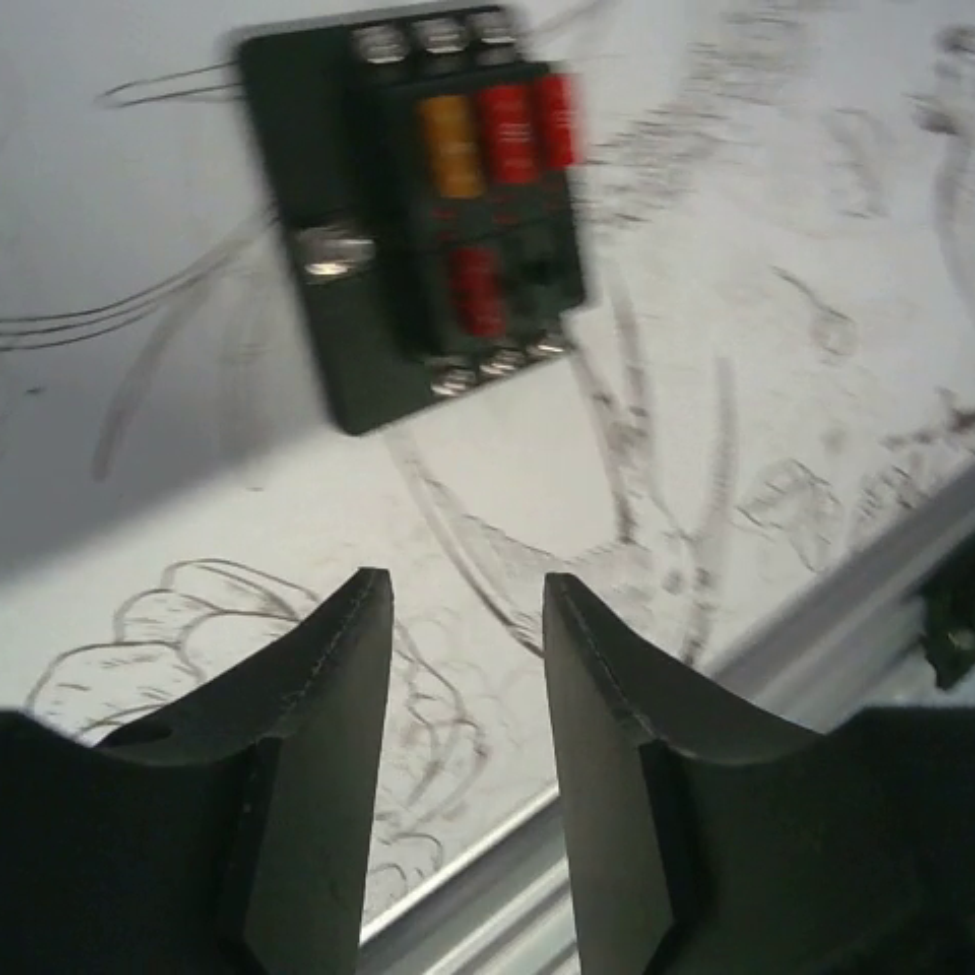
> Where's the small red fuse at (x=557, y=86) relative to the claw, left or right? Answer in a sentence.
In the photo, the small red fuse at (x=557, y=86) is found to the right of the gripper.
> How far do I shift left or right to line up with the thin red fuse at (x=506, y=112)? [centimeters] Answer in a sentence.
The arm's lateral step to align the jaws with the thin red fuse at (x=506, y=112) is 1.3 centimetres to the right.
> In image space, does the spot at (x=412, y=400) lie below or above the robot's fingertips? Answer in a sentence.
The spot at (x=412, y=400) appears above the robot's fingertips in the photo.
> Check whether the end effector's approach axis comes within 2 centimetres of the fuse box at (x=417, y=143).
No.
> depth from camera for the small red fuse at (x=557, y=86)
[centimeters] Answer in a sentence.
The camera is separated from the small red fuse at (x=557, y=86) by 17.0 centimetres.
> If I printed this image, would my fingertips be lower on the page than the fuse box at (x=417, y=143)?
Yes.
